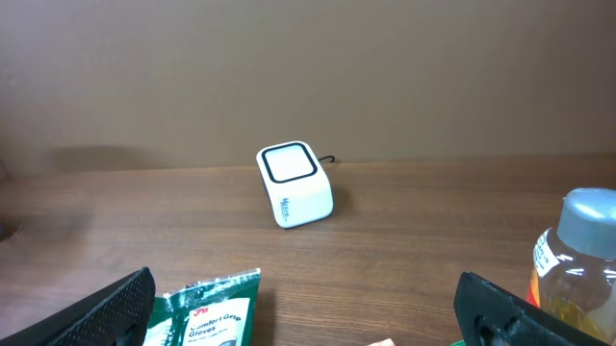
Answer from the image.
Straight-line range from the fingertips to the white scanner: 34.7 cm.
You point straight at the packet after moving 9.9 cm left and 17.6 cm down.
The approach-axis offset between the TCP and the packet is 14.2 cm.
